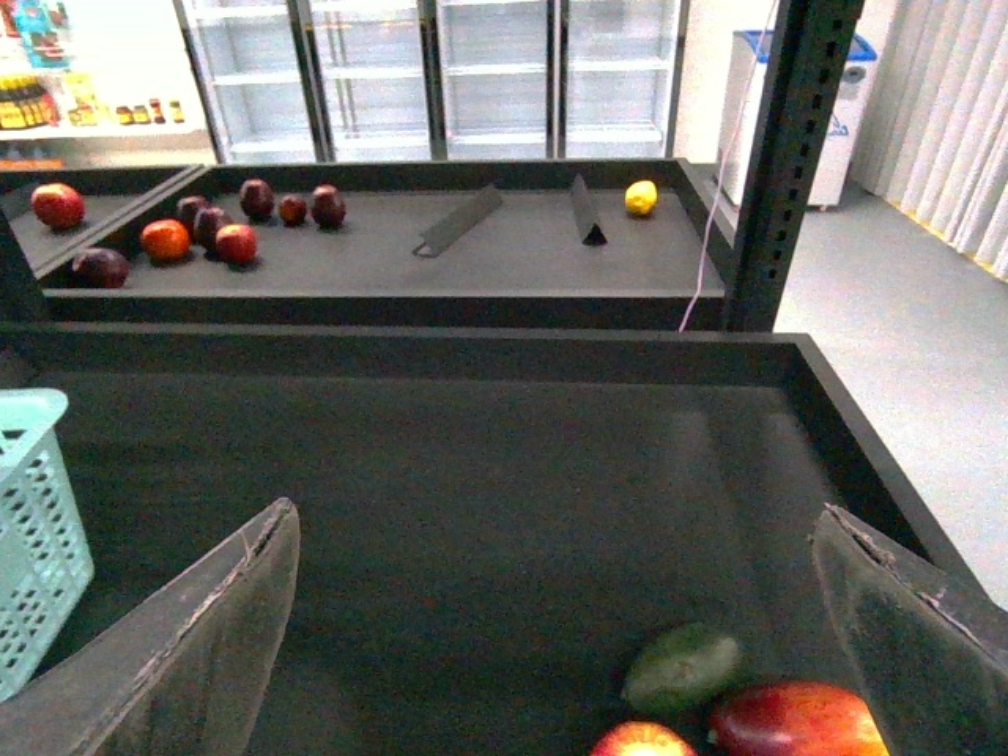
The physical length of the green fruit comes to roughly 9.7 cm.
The vector from the green fruit seen at x=681, y=667 to the basket seen at x=32, y=537 has a length of 49.9 cm.
